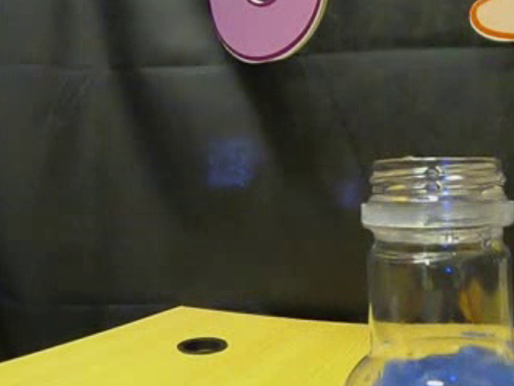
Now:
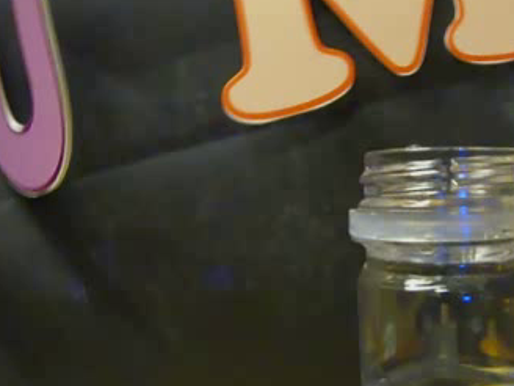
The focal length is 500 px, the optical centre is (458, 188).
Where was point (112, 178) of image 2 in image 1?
[339, 61]
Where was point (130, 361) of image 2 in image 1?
[308, 225]
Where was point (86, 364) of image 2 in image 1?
[262, 221]
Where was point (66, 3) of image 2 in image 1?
out of view
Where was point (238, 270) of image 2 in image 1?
hidden
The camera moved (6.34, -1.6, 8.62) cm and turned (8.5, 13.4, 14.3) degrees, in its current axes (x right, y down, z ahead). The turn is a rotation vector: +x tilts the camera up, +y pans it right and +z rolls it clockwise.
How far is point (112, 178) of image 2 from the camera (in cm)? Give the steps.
Same point in image 1: (339, 61)
Lens distortion: too large to triangulate
Depth by eye ~ 38.3 cm
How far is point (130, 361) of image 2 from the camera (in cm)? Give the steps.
Same point in image 1: (308, 225)
Lens distortion: too large to triangulate
Depth by eye ~ 39.4 cm
